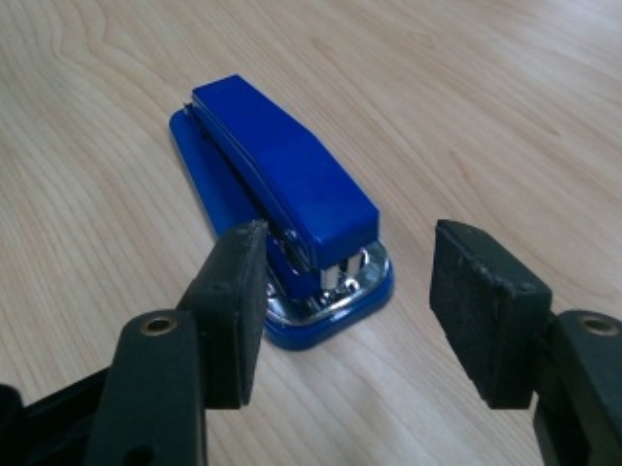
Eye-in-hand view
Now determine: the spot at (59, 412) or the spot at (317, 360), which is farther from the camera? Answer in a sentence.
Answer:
That would be the spot at (317, 360).
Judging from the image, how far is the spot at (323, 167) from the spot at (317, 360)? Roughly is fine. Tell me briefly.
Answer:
About 3 inches.
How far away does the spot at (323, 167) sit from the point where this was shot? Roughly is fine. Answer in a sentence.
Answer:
I'd estimate 5 inches.
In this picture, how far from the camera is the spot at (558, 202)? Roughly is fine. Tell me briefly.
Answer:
Somewhere near 8 inches.
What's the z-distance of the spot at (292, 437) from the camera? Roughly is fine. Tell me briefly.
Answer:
Close to 6 inches.
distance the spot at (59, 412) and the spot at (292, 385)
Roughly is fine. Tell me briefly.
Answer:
Around 4 inches, point to point.
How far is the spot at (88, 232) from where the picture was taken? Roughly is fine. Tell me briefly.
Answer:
7 inches.
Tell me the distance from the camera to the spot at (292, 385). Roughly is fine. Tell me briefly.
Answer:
Around 6 inches.
